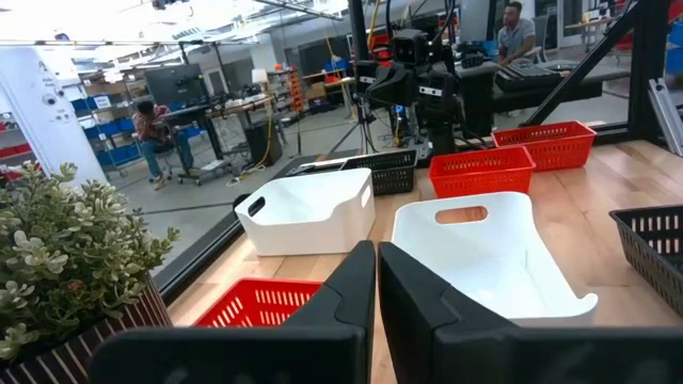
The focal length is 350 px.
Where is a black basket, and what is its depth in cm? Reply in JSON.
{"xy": [651, 225], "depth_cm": 34.7}
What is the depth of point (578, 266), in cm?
36.5
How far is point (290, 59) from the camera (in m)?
4.443
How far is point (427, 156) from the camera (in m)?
0.783
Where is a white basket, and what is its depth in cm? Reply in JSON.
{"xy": [323, 224], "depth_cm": 49.1}
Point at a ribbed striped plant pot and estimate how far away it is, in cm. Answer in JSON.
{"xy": [58, 367], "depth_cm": 22.8}
